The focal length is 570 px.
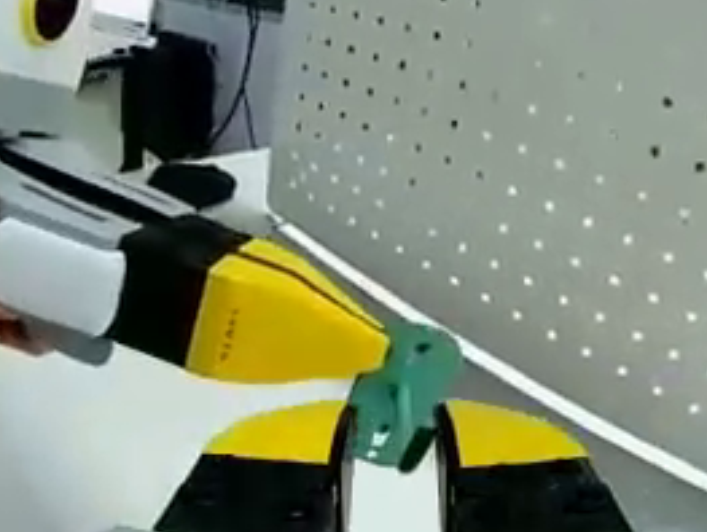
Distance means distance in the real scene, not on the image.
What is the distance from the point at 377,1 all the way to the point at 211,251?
294 mm

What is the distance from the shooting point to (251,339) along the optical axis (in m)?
0.129

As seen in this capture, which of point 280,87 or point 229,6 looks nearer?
point 280,87

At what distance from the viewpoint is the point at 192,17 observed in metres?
2.555

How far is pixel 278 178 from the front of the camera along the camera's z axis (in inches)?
19.88

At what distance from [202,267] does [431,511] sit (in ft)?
0.696

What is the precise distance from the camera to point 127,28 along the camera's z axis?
0.644 metres

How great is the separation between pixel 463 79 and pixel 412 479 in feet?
0.778

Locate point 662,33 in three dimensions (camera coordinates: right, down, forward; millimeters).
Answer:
(154, -108, 234)

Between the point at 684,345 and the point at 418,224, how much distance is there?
0.196 m

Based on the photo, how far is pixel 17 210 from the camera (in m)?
0.109

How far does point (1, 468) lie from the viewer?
0.244 m

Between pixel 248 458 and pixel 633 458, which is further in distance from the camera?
pixel 633 458

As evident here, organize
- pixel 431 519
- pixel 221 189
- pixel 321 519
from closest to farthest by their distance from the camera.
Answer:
pixel 321 519, pixel 431 519, pixel 221 189

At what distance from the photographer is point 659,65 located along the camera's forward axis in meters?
0.241

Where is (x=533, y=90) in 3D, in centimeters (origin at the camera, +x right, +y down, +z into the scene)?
(10.2, -9.7, 29.9)

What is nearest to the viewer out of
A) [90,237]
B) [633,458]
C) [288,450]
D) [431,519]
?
[288,450]

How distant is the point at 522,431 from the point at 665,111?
22.2 centimetres

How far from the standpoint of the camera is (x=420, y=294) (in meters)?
0.413

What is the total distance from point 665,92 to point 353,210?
25.4 centimetres

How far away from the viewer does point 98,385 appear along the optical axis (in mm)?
316

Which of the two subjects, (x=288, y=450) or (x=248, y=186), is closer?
(x=288, y=450)

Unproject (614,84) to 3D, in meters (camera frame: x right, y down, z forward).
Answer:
(0.136, -0.090, 0.263)
